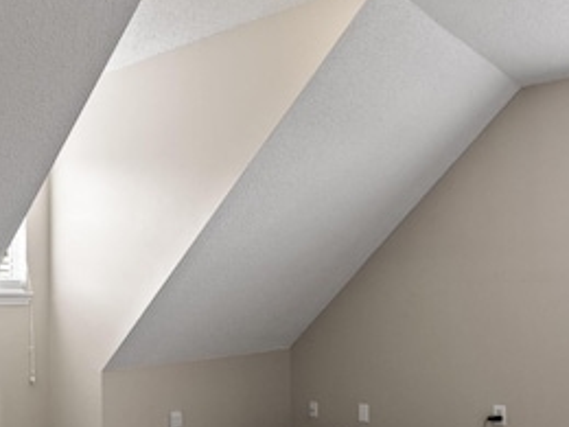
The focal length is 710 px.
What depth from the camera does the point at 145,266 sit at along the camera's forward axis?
139 inches

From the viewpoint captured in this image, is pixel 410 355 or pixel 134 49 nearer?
pixel 134 49

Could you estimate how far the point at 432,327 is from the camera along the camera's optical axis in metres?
4.34

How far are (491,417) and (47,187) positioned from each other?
2888mm

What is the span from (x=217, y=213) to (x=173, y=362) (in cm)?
125

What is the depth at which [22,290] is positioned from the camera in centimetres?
386

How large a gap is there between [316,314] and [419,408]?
38.2 inches

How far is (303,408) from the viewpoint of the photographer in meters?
4.92

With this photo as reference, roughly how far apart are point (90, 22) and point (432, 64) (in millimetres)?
1871

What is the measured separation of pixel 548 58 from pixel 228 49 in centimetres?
164

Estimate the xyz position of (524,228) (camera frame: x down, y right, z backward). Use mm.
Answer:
(98, 1385, -4040)

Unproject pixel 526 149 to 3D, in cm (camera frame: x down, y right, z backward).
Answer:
(-35, 139, -408)

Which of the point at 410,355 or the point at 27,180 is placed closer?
the point at 27,180

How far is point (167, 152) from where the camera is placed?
11.5ft

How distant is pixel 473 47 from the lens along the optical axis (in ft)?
11.6

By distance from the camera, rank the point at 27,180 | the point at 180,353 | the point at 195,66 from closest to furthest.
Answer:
the point at 27,180 < the point at 195,66 < the point at 180,353

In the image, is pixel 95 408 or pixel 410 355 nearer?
pixel 95 408

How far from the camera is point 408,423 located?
439 cm

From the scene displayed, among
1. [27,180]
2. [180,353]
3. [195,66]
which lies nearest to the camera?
[27,180]

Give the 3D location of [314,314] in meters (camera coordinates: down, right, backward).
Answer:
(0.71, 0.21, -4.83)

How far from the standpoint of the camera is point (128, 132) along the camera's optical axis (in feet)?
12.2

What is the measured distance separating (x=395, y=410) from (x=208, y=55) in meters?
2.49

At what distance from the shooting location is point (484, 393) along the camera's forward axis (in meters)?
4.08
